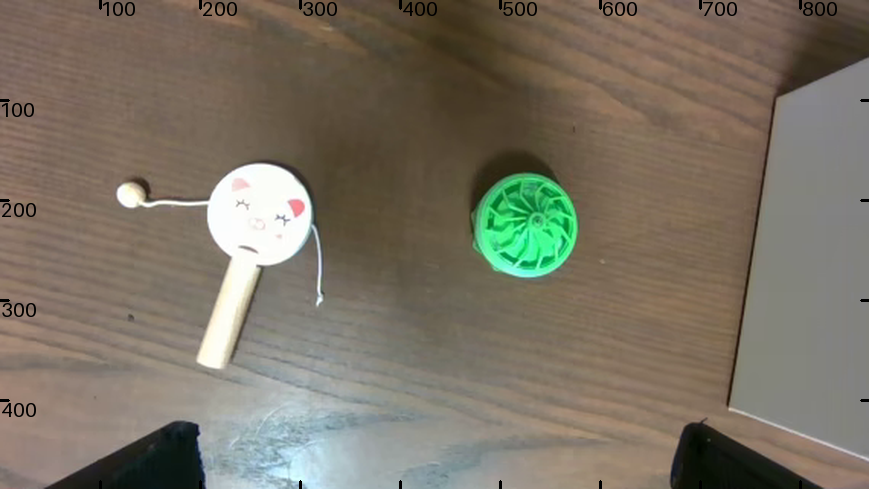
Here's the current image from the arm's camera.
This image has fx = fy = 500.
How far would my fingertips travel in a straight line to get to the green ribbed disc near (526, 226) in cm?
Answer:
16.4 centimetres
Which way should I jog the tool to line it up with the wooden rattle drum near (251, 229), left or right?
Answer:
left
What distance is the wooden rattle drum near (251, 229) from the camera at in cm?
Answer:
24.1 centimetres
